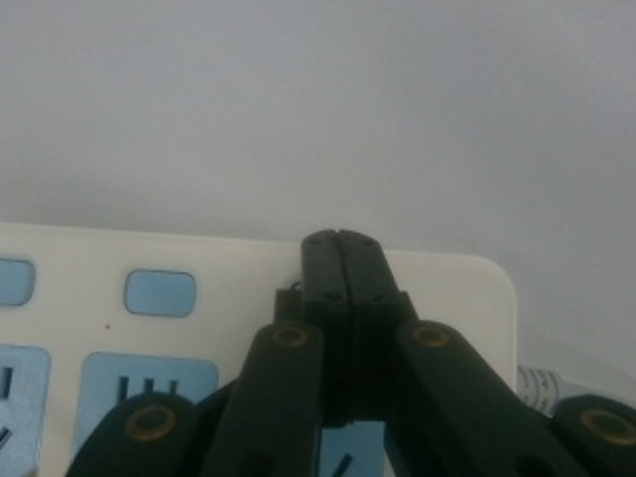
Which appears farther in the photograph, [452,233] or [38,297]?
[452,233]

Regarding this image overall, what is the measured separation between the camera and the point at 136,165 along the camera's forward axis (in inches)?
5.59

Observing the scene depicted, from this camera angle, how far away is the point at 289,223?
0.143 meters

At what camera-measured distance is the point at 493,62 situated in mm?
153

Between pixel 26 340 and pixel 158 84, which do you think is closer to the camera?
pixel 26 340

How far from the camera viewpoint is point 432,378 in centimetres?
6.2

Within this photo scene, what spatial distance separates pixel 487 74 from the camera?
15.2 centimetres

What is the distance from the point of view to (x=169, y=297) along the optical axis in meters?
0.108

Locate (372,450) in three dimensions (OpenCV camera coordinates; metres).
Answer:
(0.013, 0.051, 0.104)

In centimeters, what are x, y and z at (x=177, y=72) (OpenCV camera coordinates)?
(-4.8, -5.7, 14.6)

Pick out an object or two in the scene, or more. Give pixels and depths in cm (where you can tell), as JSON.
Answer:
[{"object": "cable", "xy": [553, 382]}, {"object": "strip", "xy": [205, 269], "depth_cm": 11.0}]

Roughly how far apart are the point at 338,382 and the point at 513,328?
0.057m

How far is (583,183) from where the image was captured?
150mm

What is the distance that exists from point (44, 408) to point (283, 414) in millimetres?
82

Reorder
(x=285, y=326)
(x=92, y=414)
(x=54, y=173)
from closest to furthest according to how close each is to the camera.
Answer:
(x=285, y=326), (x=92, y=414), (x=54, y=173)

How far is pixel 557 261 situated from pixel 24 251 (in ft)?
0.525

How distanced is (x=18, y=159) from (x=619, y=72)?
8.23 inches

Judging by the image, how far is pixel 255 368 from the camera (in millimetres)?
63
